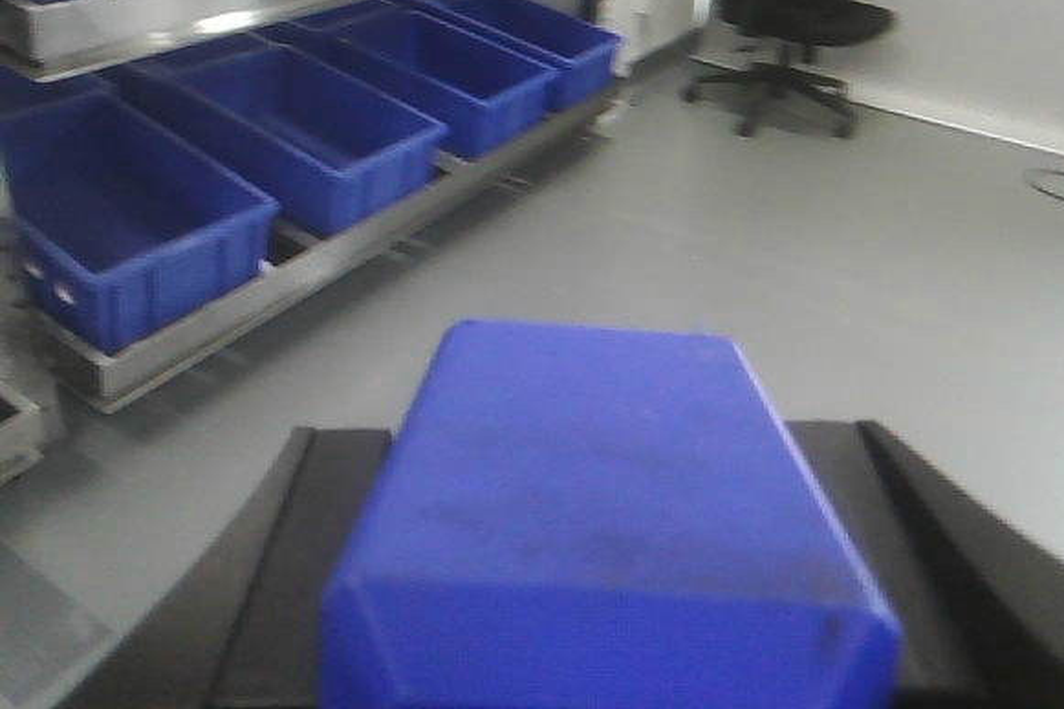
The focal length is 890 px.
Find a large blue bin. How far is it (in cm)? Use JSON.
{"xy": [596, 526], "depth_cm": 7.8}
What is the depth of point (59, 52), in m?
1.169
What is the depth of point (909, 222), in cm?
262.1
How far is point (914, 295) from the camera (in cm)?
223.3
